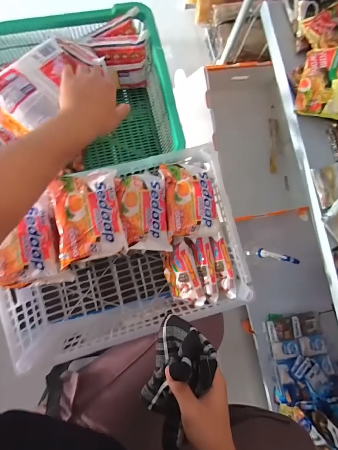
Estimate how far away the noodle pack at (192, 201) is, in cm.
46.6
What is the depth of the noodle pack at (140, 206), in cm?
45.3
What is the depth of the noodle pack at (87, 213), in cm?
40.9
